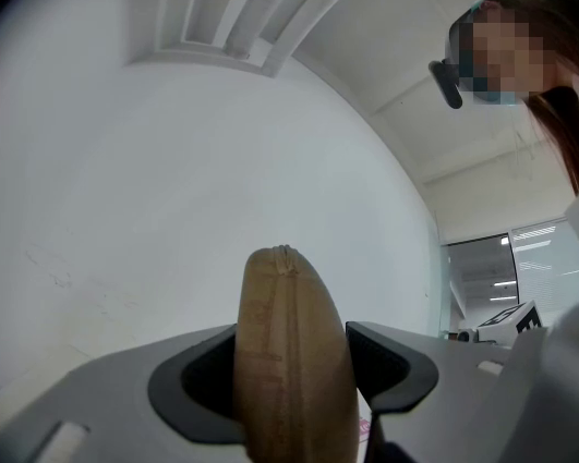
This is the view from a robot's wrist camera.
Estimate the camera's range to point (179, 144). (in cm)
42.1 cm

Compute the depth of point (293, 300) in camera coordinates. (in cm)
7.5 cm

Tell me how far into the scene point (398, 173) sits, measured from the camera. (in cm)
118.7 cm

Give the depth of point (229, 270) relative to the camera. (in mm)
415 mm

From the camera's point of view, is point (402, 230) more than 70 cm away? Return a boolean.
true

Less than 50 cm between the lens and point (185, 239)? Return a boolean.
true

